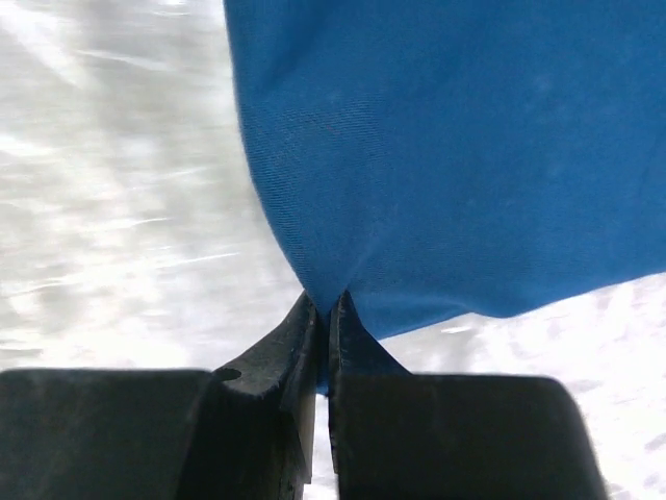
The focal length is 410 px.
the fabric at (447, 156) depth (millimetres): 182
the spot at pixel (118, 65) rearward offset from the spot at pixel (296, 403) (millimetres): 94
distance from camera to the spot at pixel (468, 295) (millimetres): 206
